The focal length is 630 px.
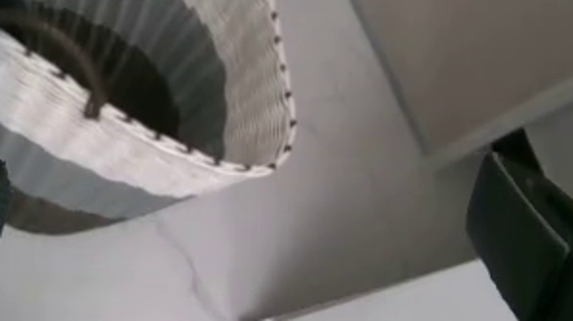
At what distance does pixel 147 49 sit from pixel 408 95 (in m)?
0.687

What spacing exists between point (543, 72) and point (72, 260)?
2.994 feet

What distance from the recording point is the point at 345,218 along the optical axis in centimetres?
126.8

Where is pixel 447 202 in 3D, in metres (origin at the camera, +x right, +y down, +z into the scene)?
(0.344, 0.094, 1.429)

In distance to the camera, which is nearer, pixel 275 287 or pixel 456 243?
pixel 275 287

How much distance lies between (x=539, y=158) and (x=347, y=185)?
42.6cm

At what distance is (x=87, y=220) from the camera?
2.895 feet

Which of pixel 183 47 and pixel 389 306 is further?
pixel 183 47

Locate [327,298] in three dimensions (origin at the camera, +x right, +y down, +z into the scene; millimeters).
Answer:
(73, 259, 1179)

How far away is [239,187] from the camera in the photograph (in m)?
1.168

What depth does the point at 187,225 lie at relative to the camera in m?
1.085

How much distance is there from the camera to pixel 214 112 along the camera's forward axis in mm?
882

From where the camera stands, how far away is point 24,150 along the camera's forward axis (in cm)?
70.3

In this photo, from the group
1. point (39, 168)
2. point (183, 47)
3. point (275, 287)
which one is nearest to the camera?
point (39, 168)

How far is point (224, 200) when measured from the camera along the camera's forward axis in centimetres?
114.0

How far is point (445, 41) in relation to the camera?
1369 millimetres

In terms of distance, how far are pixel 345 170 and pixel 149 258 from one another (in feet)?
1.556

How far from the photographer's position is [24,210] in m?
0.854

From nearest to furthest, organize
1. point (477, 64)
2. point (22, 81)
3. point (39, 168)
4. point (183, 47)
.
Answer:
point (22, 81)
point (39, 168)
point (183, 47)
point (477, 64)

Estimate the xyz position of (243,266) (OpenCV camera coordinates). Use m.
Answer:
(-0.080, 0.190, 1.115)

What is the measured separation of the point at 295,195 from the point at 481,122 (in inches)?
16.67

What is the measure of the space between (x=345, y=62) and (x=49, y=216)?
2.614ft

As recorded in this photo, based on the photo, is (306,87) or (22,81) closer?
(22,81)
